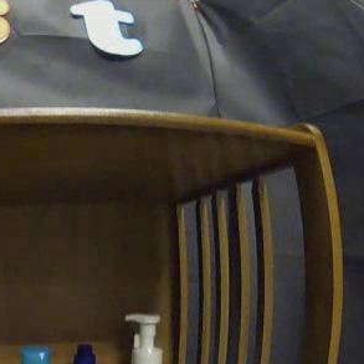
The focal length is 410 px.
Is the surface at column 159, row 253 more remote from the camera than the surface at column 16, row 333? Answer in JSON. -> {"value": true}
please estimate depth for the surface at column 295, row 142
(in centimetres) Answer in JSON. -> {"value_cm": 39.7}
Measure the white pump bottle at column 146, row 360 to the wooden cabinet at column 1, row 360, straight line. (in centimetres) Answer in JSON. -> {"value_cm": 23.4}
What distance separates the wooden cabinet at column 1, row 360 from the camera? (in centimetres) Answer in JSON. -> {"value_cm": 52.9}
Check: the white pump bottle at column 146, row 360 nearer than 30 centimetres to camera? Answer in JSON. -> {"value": false}
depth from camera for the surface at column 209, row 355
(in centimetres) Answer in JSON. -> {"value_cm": 55.4}
